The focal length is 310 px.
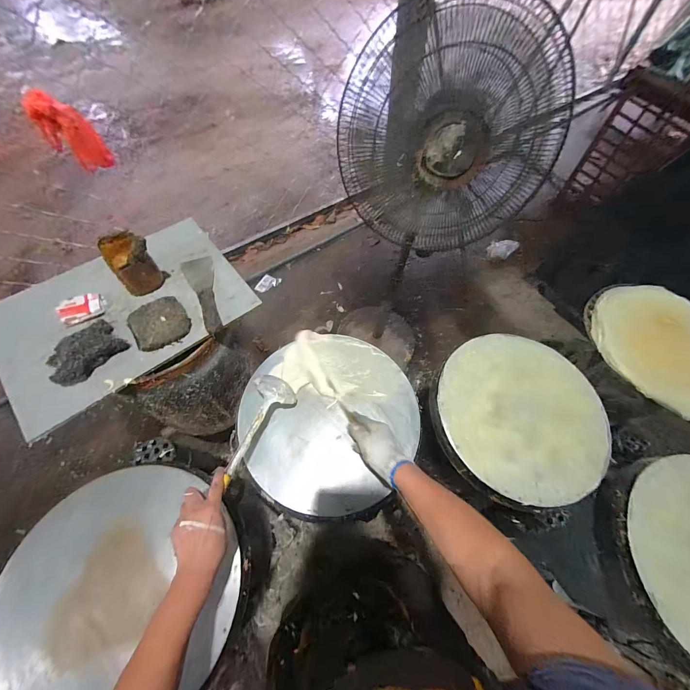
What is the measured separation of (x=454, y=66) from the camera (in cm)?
74.2

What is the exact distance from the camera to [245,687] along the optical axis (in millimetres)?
987

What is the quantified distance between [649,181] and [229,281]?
6.079 ft

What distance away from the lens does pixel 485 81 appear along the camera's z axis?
28.75 inches

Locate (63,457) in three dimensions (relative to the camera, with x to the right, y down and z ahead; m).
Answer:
(-1.222, 0.488, 1.330)

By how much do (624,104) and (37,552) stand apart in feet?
10.518

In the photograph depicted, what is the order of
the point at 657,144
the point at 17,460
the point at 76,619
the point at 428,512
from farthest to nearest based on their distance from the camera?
1. the point at 657,144
2. the point at 17,460
3. the point at 76,619
4. the point at 428,512

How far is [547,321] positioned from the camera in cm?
188.5

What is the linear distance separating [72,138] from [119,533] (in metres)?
1.478

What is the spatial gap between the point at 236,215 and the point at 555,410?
2212 mm

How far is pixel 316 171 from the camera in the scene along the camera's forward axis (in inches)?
85.02

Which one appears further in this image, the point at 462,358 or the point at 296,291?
the point at 296,291

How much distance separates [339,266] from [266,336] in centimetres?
66.7

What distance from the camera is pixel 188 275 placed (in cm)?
72.3

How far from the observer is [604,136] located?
2037 millimetres

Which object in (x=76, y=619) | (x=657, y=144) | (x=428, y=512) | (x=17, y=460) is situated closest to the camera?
(x=428, y=512)

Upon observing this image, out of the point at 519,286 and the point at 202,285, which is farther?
the point at 519,286

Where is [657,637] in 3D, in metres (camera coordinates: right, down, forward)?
(0.598, 0.560, 0.583)

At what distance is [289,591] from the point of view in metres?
1.175

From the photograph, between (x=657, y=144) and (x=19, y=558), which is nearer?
(x=19, y=558)

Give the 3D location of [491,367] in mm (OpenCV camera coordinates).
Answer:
(343, 55, 717)

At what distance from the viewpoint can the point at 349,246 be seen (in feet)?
6.617

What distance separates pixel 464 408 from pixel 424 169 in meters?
0.547
